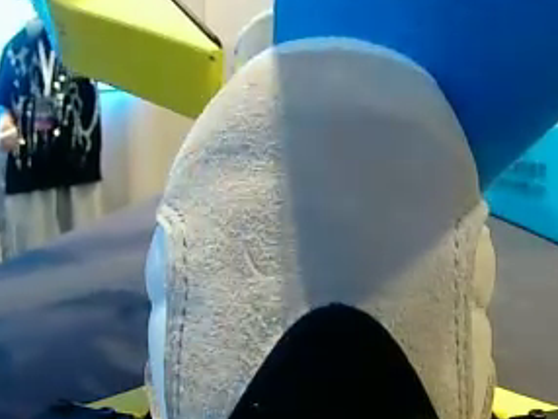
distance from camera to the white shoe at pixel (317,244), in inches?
Its depth is about 2.5 in.
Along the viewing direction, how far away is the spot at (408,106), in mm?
About 66 mm from the camera.
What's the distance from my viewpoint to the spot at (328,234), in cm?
Somewhere near 6.5 cm.
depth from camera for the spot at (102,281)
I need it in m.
It's roughly 0.330 m from the lens.
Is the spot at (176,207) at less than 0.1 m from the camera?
yes
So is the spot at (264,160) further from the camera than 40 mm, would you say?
yes
